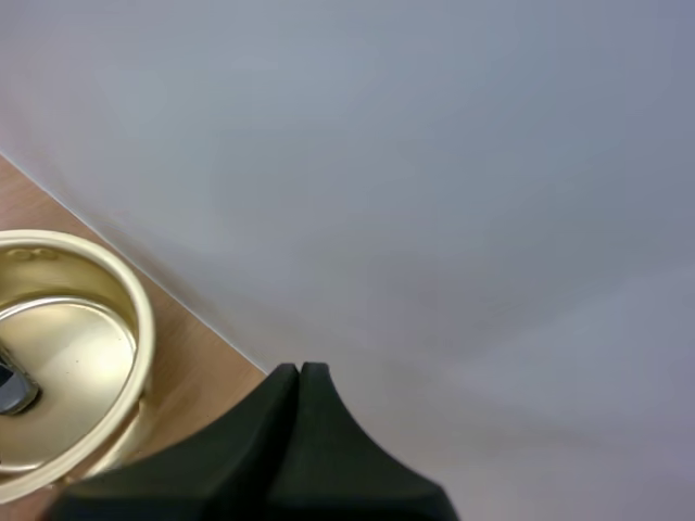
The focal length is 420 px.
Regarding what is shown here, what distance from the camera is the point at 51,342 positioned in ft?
1.04

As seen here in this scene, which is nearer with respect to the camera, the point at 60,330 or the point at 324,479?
the point at 324,479

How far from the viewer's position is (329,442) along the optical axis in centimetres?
7.1

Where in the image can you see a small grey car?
(11, 390)

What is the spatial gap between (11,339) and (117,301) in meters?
0.08

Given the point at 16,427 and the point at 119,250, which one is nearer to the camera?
the point at 16,427

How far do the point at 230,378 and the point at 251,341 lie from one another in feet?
0.11

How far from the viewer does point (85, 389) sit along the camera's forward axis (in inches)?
12.09

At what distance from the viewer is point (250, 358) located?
1.113ft

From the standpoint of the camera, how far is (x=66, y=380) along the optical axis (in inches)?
12.10

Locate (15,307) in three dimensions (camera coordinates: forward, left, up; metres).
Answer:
(0.317, 0.254, -0.033)

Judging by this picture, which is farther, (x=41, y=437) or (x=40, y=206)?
(x=40, y=206)

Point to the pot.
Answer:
(137, 319)

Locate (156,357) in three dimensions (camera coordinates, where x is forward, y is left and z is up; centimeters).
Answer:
(32.7, 15.1, -7.3)

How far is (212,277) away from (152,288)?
7.5cm

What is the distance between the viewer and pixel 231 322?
1.078 feet

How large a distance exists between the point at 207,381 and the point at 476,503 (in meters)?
0.22

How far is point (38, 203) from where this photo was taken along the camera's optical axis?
0.37 meters

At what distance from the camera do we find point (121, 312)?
336 millimetres
